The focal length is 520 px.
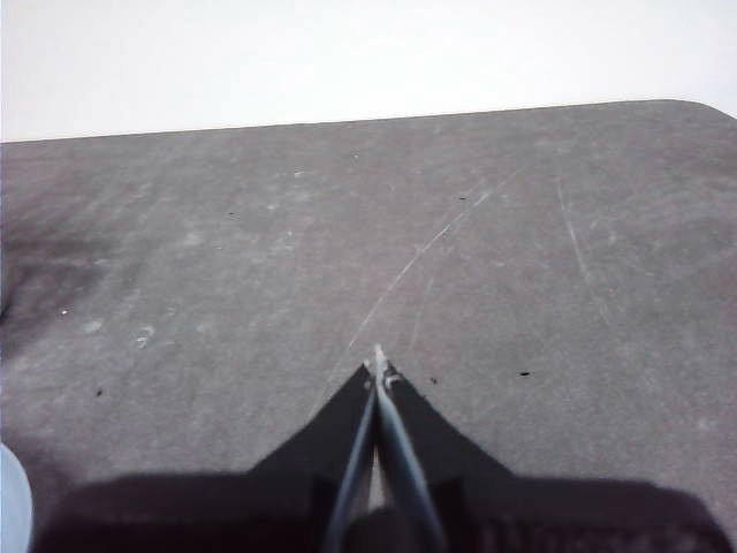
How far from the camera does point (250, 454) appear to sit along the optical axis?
260mm

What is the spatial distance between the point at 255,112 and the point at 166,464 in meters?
0.568

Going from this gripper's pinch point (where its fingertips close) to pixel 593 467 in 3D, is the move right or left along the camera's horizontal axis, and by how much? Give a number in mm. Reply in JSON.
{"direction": "right", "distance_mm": 100}

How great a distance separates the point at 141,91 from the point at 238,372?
0.552 metres

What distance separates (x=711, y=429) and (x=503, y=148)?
0.412 m

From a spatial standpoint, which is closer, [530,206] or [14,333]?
[14,333]

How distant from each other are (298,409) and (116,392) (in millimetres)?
110

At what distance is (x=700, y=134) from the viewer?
1.970ft

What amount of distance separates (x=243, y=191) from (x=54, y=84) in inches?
14.73

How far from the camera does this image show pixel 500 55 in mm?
691

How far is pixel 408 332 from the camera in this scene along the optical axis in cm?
33.3

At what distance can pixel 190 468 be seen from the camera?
0.255 metres

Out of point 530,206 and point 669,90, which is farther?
point 669,90

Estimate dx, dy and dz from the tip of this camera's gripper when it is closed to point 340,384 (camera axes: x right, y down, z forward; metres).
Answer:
(-0.021, 0.037, 0.163)

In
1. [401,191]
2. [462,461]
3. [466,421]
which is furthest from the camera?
[401,191]

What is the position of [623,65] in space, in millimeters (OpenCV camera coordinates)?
(330, -282, 701)

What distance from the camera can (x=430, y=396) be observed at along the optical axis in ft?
0.935

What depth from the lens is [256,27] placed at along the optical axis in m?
0.665

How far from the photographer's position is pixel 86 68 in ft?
2.249

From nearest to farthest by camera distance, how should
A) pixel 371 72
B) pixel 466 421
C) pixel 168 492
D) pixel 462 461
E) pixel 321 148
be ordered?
pixel 168 492 → pixel 462 461 → pixel 466 421 → pixel 321 148 → pixel 371 72

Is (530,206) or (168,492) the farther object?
(530,206)

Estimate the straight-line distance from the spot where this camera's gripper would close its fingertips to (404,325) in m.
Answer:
0.206

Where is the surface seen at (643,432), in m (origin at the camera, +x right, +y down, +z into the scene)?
(0.131, 0.078, 0.257)

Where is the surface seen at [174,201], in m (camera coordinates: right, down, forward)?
(-0.204, -0.074, 0.524)

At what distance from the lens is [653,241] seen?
1.334 feet

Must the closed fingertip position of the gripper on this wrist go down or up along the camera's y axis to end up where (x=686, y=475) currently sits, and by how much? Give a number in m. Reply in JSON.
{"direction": "down", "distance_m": 0.065}

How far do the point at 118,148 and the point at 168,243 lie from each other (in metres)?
0.313
